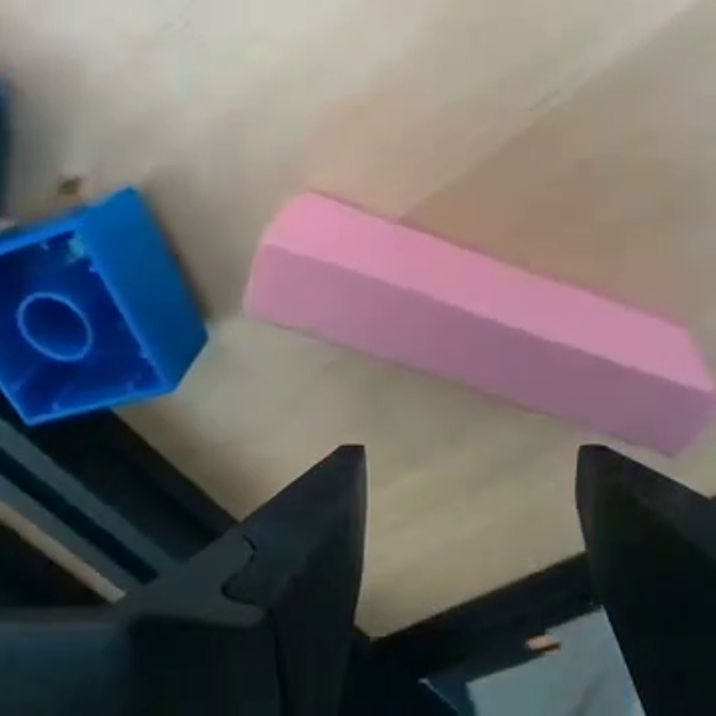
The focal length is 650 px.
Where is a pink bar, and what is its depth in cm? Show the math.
Location: (476, 343)
Endpoints: (260, 246), (713, 398)
Size in the image = sqrt((713 - 260)^2 + (398 - 246)^2) = 478 px
Actual size ≈ 7.6 cm
Distance from the camera = focal length * actual size / size in the image = 650 * 7.6 / 478 = 10.3 cm
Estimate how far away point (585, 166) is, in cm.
10.6
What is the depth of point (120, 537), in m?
0.14
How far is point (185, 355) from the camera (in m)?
0.12
